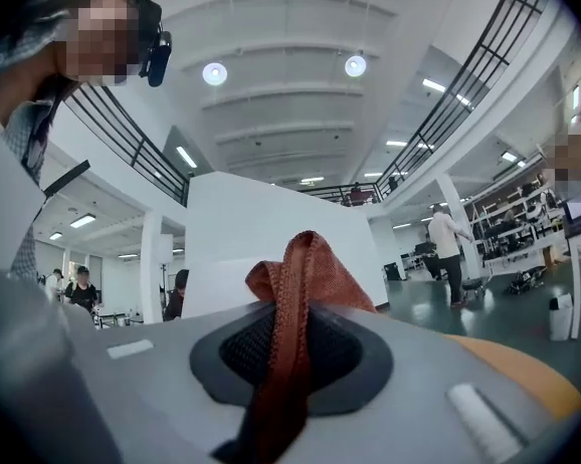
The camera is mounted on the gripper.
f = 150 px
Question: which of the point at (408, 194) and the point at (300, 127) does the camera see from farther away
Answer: Measured from the camera, the farther of the point at (408, 194) and the point at (300, 127) is the point at (300, 127).

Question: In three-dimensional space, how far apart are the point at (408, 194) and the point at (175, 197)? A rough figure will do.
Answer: The estimated distance from the point at (175, 197) to the point at (408, 194) is 19 feet.

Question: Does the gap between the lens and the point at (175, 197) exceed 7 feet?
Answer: Yes

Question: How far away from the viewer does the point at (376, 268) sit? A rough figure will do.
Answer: The point at (376, 268) appears at a camera distance of 8 feet.

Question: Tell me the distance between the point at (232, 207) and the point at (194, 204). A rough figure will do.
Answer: distance from the point at (232, 207) to the point at (194, 204) is roughly 3 feet

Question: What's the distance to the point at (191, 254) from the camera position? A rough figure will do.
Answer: By my estimate, the point at (191, 254) is 9 feet from the camera.

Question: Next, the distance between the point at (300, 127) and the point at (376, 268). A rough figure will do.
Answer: The 3D distance between the point at (300, 127) and the point at (376, 268) comes to 15 feet.

